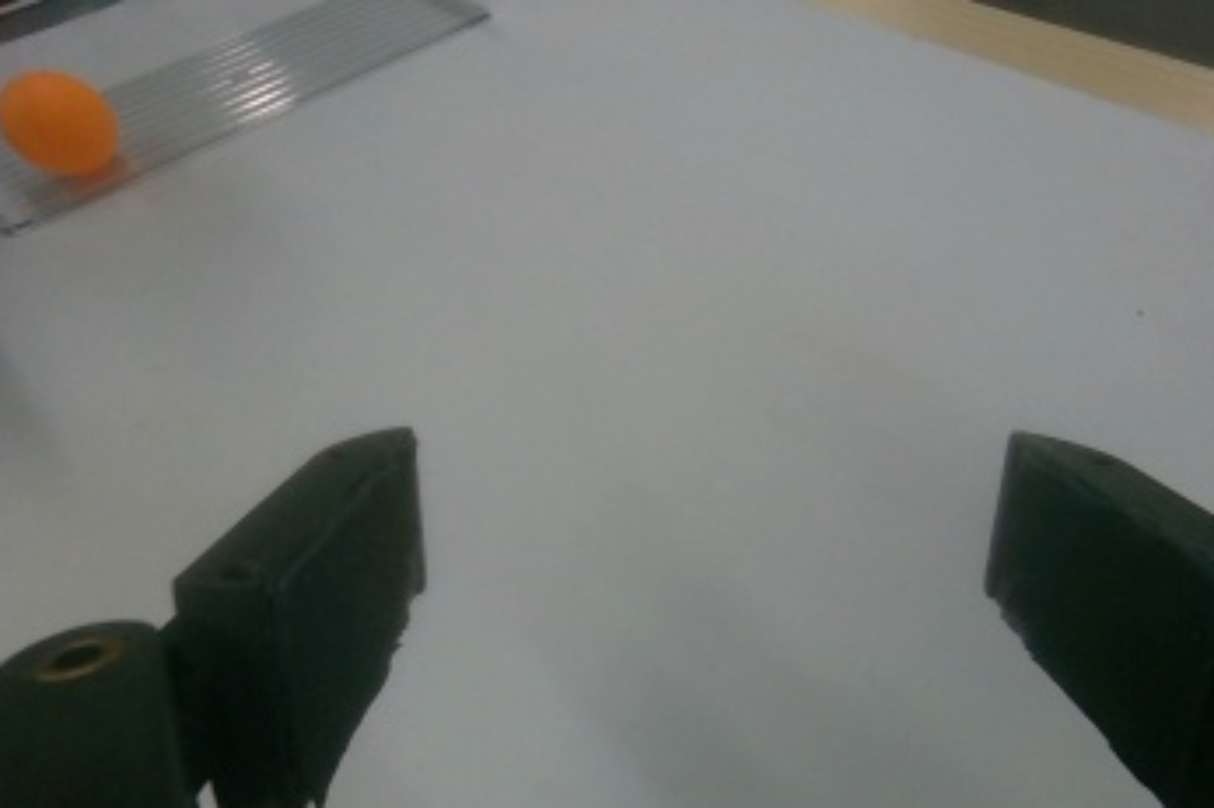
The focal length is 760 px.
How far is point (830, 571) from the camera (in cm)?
19.4
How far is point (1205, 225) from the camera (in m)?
0.265
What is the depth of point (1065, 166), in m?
0.291
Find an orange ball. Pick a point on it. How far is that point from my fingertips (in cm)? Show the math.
Where the fingertips would meet: pixel (695, 463), depth ≈ 11.2 cm
Orange ball: pixel (57, 117), depth ≈ 30.7 cm
Ahead = object depth - fingertip depth = 30.7 - 11.2 = 19.5 cm
Right of the fingertips ≈ -24.4 cm
Down from the fingertips ≈ -13.0 cm
Straight-line distance = √(ahead² + right² + down²) = √(19.5² + (-24.4)² + (-13.0)²) = 33.8 cm
